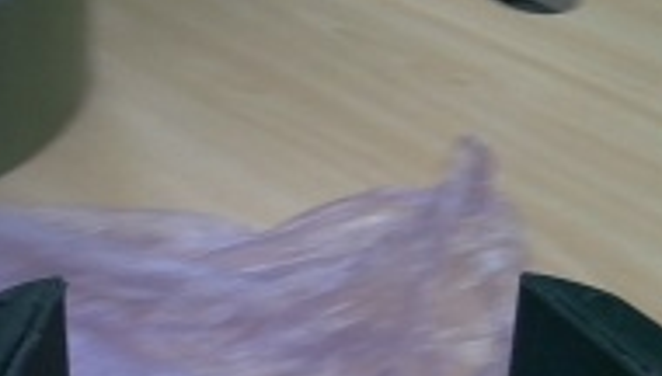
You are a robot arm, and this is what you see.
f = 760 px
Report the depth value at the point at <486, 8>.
Roughly 394 mm.
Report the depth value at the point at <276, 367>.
Roughly 220 mm.
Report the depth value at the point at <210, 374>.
Roughly 215 mm.
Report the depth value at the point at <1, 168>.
Roughly 261 mm.
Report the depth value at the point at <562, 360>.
Roughly 90 mm.
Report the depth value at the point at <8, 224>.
Roughly 246 mm.
